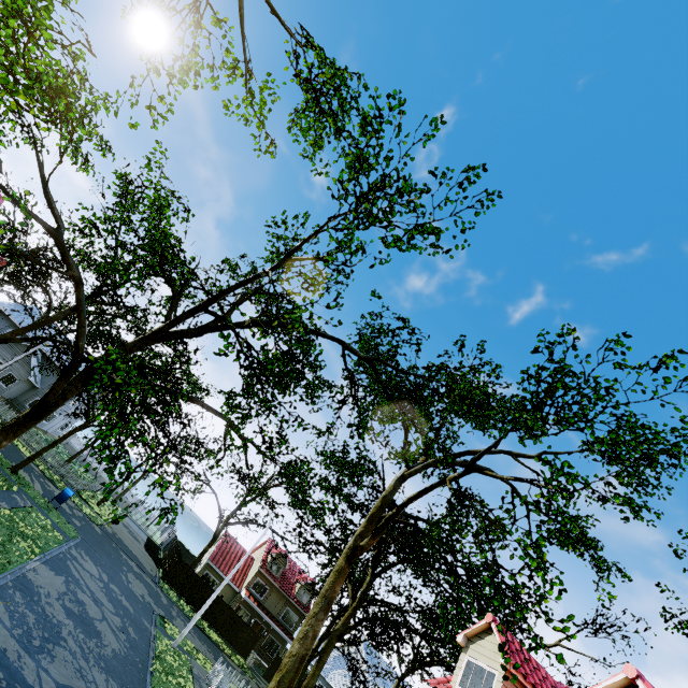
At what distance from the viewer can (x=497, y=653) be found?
502 inches

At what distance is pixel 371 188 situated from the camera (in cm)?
718

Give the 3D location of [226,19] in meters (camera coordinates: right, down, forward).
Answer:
(-5.11, -14.07, 14.93)

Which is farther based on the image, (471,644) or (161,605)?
(161,605)

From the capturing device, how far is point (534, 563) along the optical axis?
13.8 m

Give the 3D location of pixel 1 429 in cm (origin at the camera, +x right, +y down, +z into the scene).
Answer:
(-767, 191, 771)

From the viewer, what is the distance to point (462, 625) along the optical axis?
20.8 metres

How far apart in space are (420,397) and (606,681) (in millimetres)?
16520

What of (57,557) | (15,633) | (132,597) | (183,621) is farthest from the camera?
(183,621)

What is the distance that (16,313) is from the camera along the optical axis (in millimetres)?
43812

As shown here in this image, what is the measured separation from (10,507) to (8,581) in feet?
21.5

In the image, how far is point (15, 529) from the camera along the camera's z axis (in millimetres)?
15102

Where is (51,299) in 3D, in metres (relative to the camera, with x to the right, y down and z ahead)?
(-16.54, -2.52, 19.42)

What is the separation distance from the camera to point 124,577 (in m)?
23.2

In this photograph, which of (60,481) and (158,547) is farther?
(158,547)

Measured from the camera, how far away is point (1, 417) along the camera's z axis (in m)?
31.8

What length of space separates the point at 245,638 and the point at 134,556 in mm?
13746

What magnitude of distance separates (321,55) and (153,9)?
1105 cm

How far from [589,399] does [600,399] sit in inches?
16.6

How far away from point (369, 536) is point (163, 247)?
20.3 m

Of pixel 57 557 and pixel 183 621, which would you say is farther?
pixel 183 621

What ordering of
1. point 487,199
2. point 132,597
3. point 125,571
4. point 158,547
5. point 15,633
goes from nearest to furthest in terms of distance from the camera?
point 487,199 < point 15,633 < point 132,597 < point 125,571 < point 158,547

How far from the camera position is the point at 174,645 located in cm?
1928
